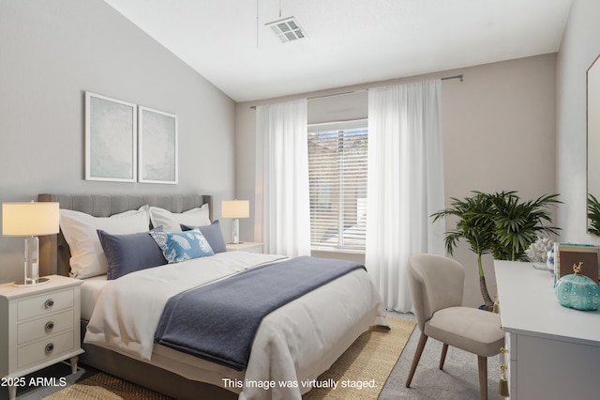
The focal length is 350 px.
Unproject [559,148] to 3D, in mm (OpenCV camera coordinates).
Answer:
(2349, -463, 3156)

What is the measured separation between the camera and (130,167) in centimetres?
360

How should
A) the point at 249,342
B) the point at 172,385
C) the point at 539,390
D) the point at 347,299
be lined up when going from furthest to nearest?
1. the point at 347,299
2. the point at 172,385
3. the point at 249,342
4. the point at 539,390

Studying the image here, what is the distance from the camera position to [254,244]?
14.6ft

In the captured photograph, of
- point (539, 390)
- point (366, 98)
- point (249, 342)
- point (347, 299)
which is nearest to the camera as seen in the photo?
point (539, 390)

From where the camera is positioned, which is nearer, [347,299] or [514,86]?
[347,299]

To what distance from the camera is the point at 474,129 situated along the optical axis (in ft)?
12.0

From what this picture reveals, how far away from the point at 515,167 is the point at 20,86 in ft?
14.6

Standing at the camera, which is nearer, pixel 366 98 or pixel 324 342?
pixel 324 342

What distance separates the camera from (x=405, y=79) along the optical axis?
158 inches

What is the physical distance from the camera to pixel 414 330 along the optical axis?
3357mm

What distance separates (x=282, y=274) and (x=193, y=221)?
1588mm

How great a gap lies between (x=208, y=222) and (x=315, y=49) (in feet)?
7.38

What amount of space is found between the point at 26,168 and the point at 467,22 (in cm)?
387

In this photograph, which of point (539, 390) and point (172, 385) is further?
point (172, 385)

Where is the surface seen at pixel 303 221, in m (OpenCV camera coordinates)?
(0.04, 0.27, 4.54)

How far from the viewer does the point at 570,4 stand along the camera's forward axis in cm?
271

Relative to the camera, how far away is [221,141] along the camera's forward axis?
486 centimetres

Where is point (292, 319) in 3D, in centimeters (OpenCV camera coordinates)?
(-4, 68, 199)

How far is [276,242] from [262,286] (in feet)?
7.71

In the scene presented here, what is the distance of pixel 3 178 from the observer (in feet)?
8.64

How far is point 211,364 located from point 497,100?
355 centimetres

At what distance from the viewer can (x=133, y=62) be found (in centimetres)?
361
